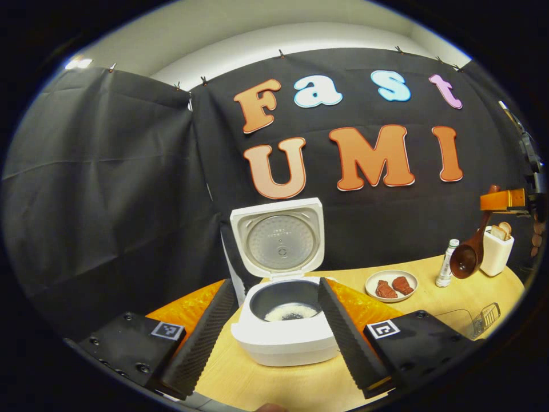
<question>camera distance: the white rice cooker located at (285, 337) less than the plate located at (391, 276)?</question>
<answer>Yes.</answer>
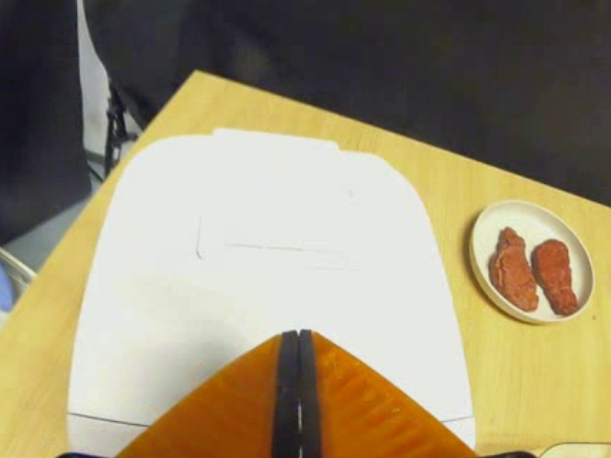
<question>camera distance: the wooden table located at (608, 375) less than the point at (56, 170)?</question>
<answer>Yes.</answer>
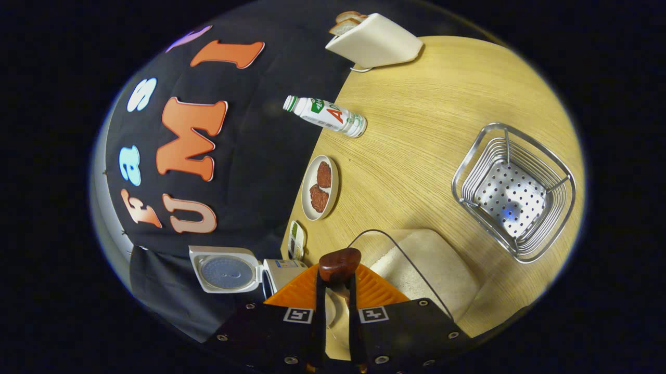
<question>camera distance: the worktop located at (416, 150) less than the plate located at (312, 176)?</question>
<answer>Yes.</answer>
